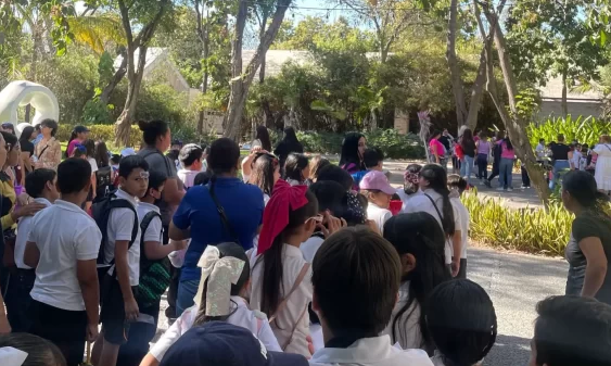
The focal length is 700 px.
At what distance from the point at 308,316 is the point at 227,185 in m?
1.09

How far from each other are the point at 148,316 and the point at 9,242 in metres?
0.97

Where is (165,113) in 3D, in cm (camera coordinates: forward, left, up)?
(3623, 720, 357)

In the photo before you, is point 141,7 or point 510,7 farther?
point 141,7

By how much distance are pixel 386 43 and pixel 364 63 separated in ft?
19.3

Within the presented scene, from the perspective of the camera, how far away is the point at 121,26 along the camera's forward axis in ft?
89.8

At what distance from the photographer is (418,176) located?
5.98 meters

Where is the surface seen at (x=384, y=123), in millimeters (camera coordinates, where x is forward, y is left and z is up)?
(36288, -4079, 3073)

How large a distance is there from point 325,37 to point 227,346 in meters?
51.1

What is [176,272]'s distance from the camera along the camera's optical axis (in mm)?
5698

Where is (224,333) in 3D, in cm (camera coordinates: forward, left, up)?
(179, 21, -38)

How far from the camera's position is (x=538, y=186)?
12.6 meters

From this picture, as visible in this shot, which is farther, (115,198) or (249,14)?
(249,14)

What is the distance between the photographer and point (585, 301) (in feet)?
7.12

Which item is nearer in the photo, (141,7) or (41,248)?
(41,248)

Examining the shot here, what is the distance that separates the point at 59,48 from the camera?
304 inches

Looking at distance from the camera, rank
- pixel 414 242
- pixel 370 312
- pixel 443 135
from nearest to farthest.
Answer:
pixel 370 312 < pixel 414 242 < pixel 443 135

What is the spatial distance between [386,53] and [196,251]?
110 feet

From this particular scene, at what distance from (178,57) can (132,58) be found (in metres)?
29.5

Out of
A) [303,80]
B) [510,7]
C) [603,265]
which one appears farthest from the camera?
[303,80]

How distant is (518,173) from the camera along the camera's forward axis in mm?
25642

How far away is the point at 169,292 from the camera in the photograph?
589 centimetres

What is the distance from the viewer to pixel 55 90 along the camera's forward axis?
34.7m
